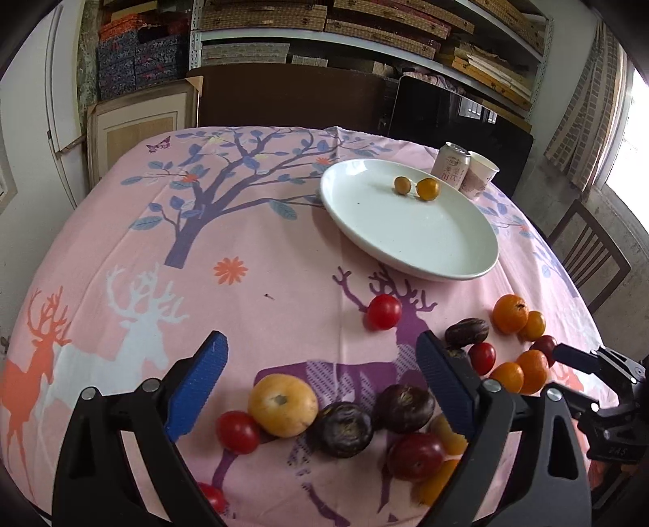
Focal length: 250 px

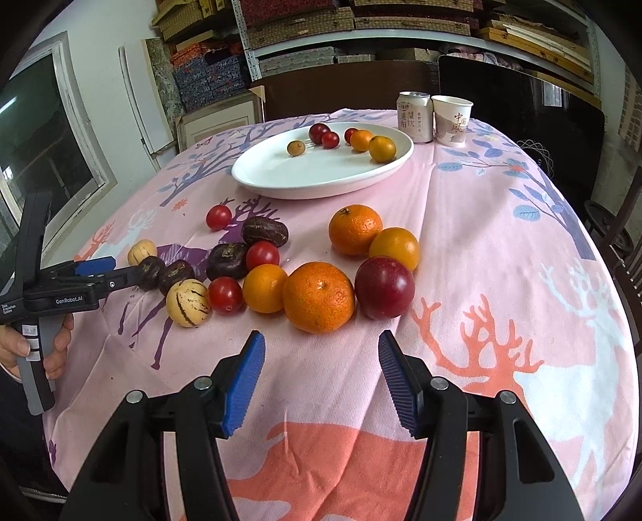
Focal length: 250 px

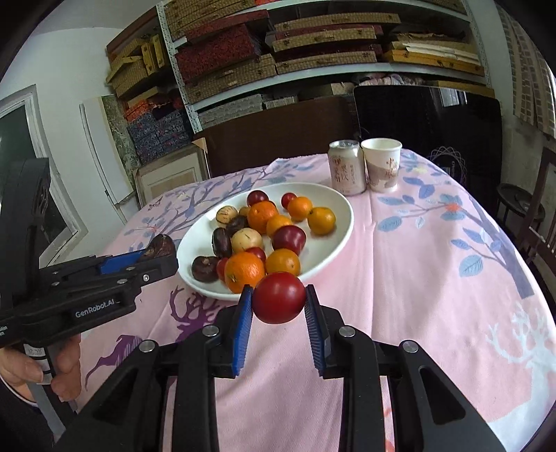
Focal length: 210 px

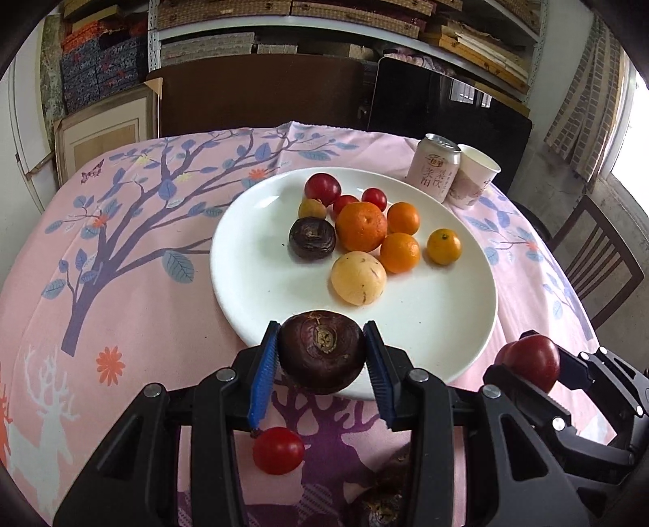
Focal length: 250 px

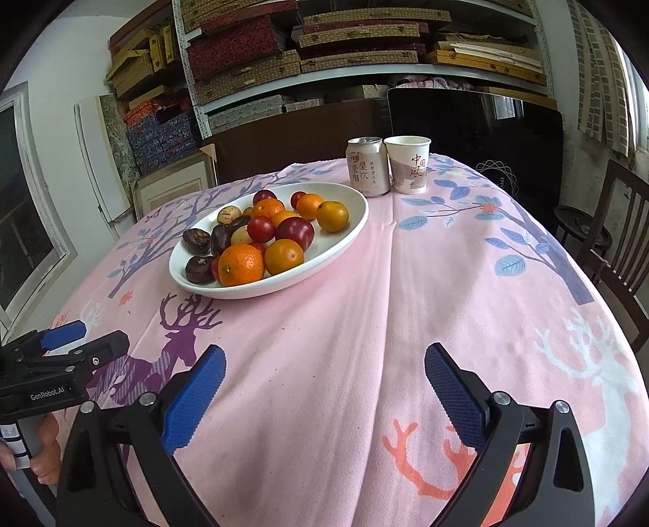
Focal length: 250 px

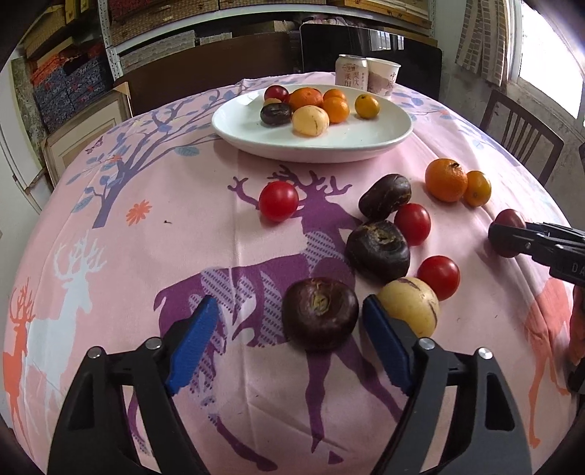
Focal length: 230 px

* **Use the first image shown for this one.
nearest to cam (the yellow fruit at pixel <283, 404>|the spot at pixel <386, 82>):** yellow fruit at pixel <283, 404>
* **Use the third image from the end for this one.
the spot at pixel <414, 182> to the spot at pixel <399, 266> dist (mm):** 169
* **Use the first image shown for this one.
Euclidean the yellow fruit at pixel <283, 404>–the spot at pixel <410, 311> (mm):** 150
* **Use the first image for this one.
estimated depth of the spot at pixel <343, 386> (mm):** 173
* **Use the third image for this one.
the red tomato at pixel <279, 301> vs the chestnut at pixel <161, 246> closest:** red tomato
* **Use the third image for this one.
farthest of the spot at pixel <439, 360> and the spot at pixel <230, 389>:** spot at pixel <230, 389>
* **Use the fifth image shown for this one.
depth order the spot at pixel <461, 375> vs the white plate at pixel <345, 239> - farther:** white plate at pixel <345, 239>
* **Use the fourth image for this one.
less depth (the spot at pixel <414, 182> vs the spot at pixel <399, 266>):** spot at pixel <399, 266>
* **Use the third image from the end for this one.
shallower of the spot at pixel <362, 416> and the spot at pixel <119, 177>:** spot at pixel <362, 416>
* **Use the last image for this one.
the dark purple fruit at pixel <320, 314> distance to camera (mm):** 108
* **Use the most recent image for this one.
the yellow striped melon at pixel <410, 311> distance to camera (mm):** 95
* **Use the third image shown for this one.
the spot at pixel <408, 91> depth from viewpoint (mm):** 701
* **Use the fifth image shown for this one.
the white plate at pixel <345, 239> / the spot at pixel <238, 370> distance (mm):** 143
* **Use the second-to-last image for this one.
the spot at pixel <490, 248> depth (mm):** 214
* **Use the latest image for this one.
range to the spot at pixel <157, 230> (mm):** 173
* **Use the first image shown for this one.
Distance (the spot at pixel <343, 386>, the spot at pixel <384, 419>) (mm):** 42
